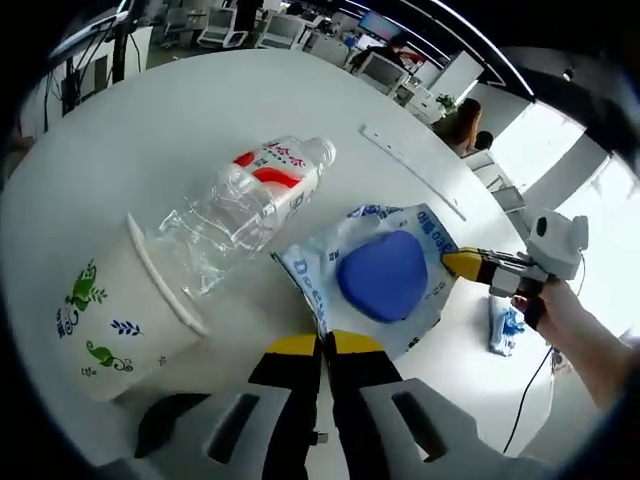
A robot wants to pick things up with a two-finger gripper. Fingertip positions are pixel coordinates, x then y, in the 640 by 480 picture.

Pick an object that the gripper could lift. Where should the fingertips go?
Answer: [[209, 184], [319, 192]]

